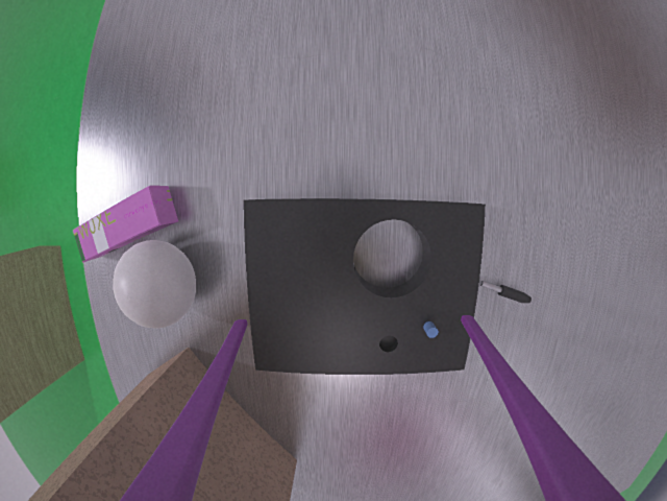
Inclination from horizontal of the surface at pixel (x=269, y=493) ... 90°
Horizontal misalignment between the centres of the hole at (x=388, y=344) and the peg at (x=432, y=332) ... 2.7cm
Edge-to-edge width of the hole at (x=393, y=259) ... 4.6cm
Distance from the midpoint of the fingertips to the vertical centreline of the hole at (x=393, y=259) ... 2.8cm
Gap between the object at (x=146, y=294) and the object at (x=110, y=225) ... 0.6cm
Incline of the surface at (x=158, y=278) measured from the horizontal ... 48°
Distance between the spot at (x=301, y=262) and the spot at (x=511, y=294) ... 14.5cm
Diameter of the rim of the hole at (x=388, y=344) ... 1.2cm
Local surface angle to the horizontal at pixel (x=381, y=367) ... 0°
